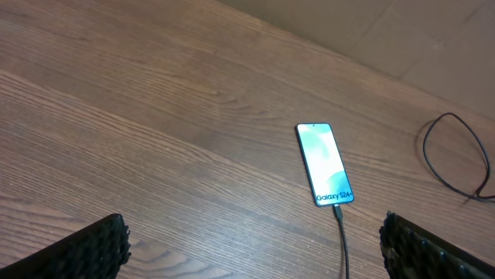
end effector lateral offset to the phone at (x=327, y=175): Right by 0.142 m.
end effector to the phone at (x=327, y=175) axial: 0.305 m.
